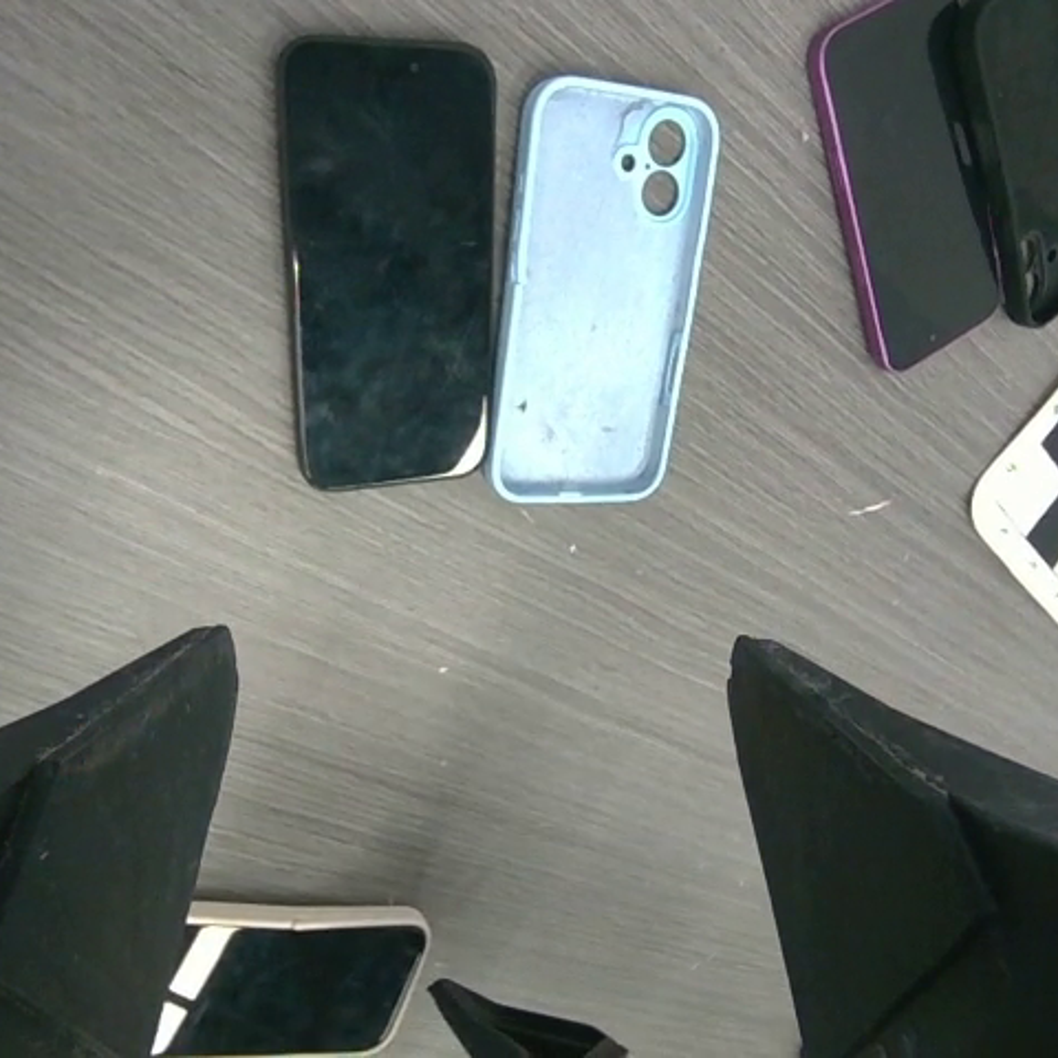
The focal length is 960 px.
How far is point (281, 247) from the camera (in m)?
0.312
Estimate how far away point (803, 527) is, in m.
0.443
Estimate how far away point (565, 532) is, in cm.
39.3
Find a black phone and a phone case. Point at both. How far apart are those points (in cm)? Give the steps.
Black phone: pixel (882, 60), depth ~ 36.9 cm
Phone case: pixel (602, 258), depth ~ 35.3 cm
Difference across the image ~ 13.9 cm
Depth difference = 36.9 - 35.3 = 1.6 cm
Straight-line distance = sqrt(difference across the image**2 + depth difference**2) = sqrt(13.9**2 + 1.6**2) = 14.0 cm
